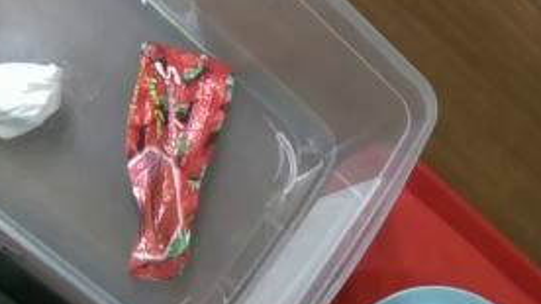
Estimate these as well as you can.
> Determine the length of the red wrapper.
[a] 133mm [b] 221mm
[a] 133mm
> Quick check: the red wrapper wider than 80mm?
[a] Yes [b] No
[b] No
